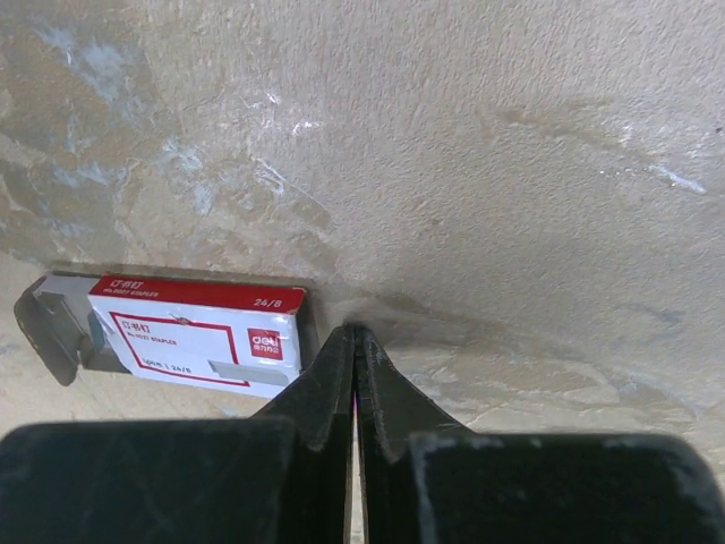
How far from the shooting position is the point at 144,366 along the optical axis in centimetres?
16.5

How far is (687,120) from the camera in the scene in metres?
0.095

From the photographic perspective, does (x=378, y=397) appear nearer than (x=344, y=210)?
Yes

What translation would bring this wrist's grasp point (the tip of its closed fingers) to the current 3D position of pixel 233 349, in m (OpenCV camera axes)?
(-0.036, -0.005, 0.000)

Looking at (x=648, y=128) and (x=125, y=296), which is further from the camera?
(x=125, y=296)

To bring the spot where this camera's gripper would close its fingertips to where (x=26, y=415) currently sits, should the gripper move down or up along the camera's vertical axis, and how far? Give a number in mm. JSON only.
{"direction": "down", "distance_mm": 42}

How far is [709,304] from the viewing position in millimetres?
118

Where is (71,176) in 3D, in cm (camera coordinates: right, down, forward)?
(-8.2, -2.7, 13.7)

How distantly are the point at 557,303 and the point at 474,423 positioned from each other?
0.190ft

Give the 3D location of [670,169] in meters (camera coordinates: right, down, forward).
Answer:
(0.064, -0.021, 0.101)

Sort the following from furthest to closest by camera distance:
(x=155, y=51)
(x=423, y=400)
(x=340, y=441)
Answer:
(x=155, y=51) > (x=423, y=400) > (x=340, y=441)

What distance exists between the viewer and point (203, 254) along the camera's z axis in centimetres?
14.4

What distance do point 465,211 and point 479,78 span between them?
31 millimetres

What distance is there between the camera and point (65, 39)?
113 millimetres

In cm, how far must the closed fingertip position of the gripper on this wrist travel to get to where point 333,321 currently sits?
1.5

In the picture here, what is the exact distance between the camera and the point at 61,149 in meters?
0.132

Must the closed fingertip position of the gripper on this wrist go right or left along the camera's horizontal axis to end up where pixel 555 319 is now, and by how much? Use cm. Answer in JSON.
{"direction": "right", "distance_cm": 5.4}

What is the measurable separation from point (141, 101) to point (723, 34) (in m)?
0.121

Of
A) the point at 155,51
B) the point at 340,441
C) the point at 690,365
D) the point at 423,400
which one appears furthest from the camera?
the point at 690,365

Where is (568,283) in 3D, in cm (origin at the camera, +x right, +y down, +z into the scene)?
(5.2, 0.3, 12.3)

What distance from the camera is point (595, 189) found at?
10.7 cm

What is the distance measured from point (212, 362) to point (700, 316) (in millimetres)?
136

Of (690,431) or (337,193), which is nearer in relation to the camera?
(337,193)

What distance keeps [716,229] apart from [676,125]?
2.7 cm

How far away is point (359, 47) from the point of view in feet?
0.329

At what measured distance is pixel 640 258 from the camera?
4.53 inches
